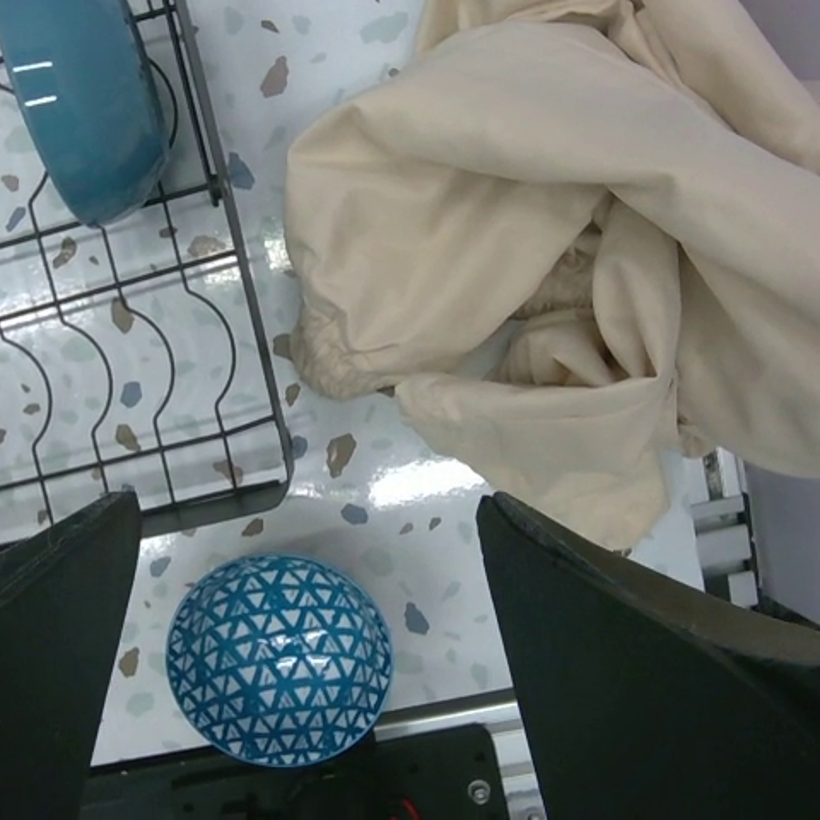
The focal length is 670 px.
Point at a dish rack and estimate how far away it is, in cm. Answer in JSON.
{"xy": [11, 342], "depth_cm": 38.9}
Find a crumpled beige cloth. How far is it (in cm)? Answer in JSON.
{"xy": [573, 258], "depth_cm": 31.4}
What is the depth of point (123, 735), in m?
0.419
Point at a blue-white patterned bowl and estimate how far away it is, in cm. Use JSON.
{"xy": [281, 660], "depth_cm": 39.3}
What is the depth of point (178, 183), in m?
0.370
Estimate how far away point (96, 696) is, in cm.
11.9
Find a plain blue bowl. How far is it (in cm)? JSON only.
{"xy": [84, 103], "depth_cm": 26.1}
